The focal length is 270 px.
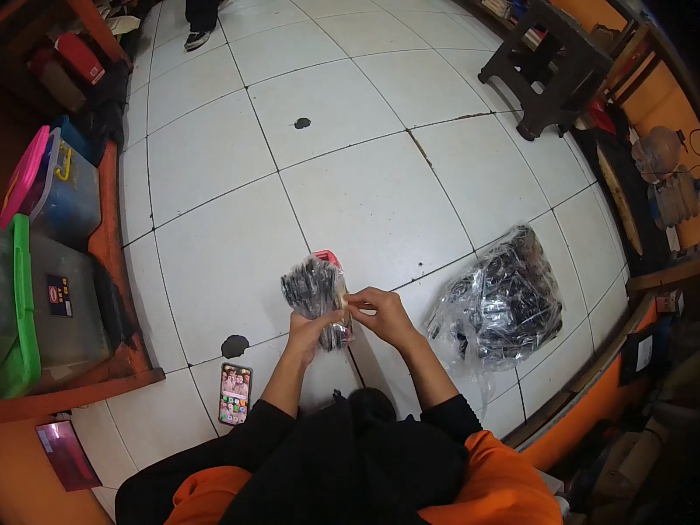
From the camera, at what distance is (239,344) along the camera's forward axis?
574mm

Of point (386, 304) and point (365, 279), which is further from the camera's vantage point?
point (365, 279)

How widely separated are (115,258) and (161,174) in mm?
305

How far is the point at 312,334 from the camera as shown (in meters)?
0.442

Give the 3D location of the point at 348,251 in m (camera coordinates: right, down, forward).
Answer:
(-0.004, -0.027, 0.640)

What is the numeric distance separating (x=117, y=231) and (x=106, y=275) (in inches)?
6.72

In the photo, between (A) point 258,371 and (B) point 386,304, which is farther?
(A) point 258,371

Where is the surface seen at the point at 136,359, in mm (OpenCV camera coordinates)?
(-491, 233, 451)

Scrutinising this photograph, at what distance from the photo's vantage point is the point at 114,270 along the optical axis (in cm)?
48.0

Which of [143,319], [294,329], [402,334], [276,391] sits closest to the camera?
[276,391]

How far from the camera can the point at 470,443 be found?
0.267 meters

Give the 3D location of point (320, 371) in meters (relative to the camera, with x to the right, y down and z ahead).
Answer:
(-0.062, 0.249, 0.579)

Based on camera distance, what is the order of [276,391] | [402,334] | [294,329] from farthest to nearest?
[294,329]
[402,334]
[276,391]

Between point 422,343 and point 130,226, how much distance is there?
836mm

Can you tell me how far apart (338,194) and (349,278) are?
0.213 meters

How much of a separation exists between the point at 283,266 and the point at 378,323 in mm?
293

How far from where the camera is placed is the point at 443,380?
37.9 centimetres

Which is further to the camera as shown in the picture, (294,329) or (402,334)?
(294,329)

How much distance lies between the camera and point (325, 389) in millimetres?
568

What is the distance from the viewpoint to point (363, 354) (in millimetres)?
597

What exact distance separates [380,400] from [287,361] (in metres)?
0.255

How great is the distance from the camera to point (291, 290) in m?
0.443

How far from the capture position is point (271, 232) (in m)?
0.637
